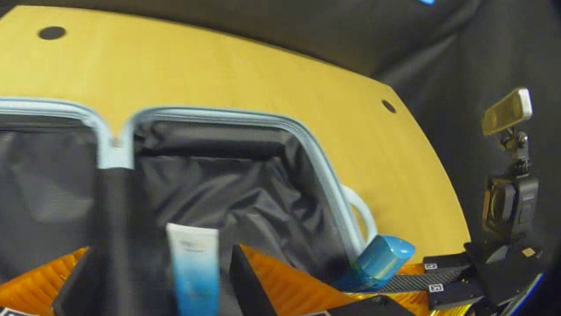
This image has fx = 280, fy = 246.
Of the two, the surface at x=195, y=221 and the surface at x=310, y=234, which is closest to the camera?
the surface at x=195, y=221

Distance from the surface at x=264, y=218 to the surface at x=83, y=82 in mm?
314mm

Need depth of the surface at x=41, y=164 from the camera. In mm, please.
173mm

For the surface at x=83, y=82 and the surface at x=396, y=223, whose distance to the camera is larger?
the surface at x=396, y=223

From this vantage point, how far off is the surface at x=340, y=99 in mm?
629mm

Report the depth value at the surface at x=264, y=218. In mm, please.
310mm

